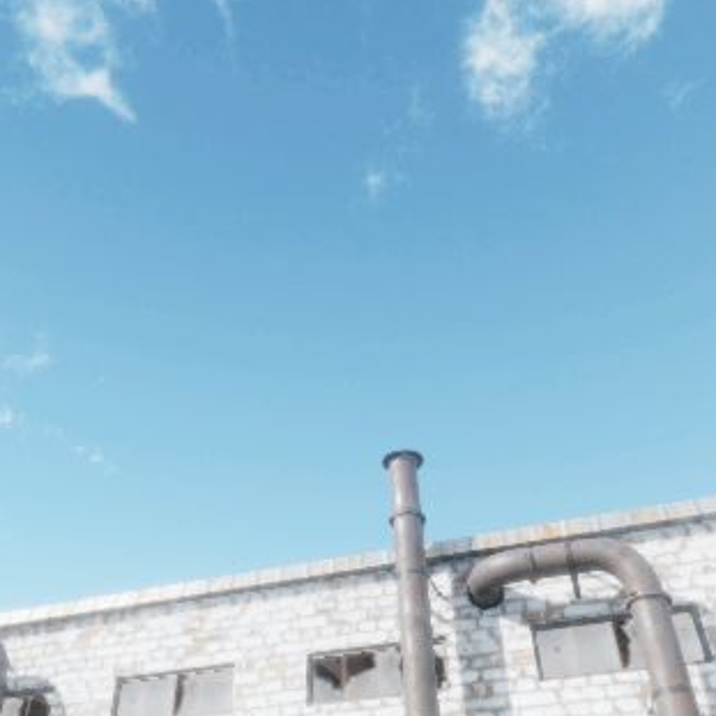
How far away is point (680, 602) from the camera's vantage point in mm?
13081

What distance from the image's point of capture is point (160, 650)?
15537 mm

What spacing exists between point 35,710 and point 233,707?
12478 millimetres

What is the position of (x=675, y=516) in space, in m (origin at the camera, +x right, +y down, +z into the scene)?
(5.91, 3.09, 13.82)

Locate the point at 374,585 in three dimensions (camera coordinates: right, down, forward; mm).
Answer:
(311, 4886, 15028)

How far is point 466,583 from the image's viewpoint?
1447cm

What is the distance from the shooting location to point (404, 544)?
46.1ft

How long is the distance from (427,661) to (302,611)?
355 cm

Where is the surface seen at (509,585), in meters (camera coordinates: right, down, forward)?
(2.95, 4.58, 14.18)

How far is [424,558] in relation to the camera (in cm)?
1401

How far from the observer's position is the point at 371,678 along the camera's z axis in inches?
810

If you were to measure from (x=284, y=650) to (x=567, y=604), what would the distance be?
5.75m

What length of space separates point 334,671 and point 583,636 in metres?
6.67

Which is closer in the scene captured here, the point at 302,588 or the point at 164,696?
the point at 302,588

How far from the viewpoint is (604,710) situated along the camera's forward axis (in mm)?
12276

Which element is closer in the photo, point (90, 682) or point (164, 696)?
point (90, 682)

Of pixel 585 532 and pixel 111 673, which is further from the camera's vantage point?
pixel 111 673

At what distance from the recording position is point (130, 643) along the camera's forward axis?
15878 millimetres

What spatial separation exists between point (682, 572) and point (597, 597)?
1.57 metres

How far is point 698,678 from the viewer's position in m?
12.2

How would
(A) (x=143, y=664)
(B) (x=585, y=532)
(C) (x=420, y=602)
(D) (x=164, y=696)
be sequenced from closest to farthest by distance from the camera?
(C) (x=420, y=602)
(B) (x=585, y=532)
(A) (x=143, y=664)
(D) (x=164, y=696)

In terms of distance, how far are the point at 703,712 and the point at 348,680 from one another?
9832 millimetres

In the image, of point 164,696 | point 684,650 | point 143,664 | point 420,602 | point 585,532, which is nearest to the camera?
point 420,602
